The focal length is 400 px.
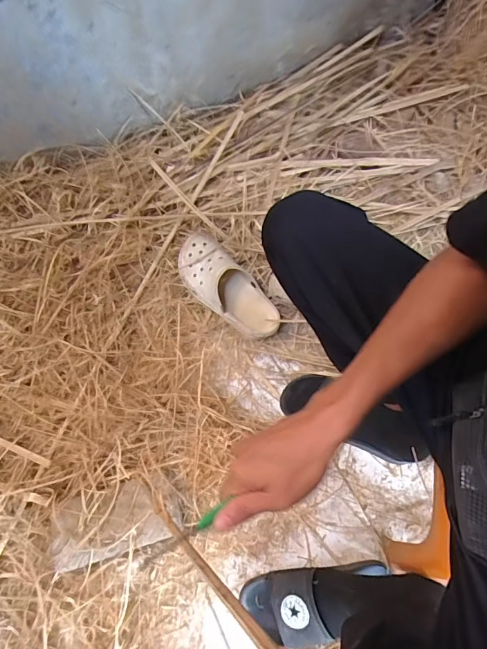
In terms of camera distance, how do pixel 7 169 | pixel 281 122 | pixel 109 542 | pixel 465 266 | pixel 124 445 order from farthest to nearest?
pixel 281 122 → pixel 7 169 → pixel 124 445 → pixel 109 542 → pixel 465 266

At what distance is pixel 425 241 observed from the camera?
34.25 inches

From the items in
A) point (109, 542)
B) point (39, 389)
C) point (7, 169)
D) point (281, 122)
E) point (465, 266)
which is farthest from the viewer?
point (281, 122)

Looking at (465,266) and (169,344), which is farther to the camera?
(169,344)

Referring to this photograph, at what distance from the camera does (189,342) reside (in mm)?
822

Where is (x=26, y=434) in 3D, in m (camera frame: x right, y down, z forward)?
(-0.411, 0.209, 0.749)

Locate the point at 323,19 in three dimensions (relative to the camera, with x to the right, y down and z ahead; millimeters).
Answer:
(204, -779, 1009)

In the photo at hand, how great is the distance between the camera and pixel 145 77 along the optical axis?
89.4cm

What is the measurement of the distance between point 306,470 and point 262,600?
1.493ft

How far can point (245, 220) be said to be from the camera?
861 millimetres

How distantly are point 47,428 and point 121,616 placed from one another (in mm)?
348

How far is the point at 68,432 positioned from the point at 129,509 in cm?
18.6

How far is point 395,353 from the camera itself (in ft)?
1.14

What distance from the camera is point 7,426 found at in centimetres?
77.0

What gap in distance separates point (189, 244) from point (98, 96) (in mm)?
415

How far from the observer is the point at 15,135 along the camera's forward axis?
0.88 meters

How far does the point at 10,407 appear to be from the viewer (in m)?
0.78

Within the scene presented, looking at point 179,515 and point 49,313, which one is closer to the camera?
point 179,515

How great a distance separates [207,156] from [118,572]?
2.928ft

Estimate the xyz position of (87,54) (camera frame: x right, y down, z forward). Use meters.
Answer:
(-0.316, -0.547, 0.799)

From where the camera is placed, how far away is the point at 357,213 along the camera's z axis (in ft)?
1.68

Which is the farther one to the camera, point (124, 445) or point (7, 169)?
point (7, 169)

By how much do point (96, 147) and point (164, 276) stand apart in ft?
1.30
